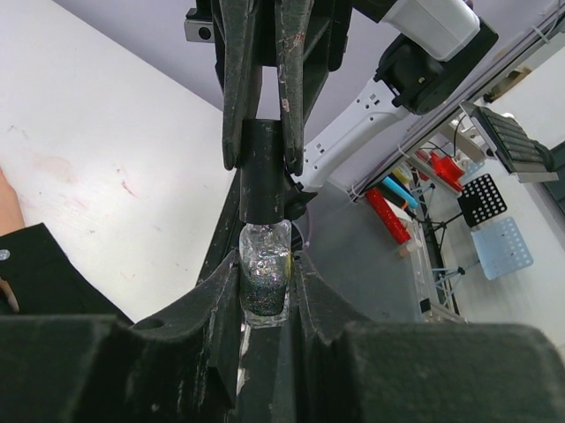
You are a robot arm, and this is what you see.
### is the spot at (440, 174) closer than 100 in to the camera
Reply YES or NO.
YES

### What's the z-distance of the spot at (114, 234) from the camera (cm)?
roughly 48.8 cm

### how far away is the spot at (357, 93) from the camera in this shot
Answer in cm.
roughly 77.9 cm

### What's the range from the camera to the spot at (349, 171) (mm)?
roughly 910 mm

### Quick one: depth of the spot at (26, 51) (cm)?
roughly 57.5 cm

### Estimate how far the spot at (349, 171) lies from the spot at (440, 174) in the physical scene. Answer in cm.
roughly 74.5 cm

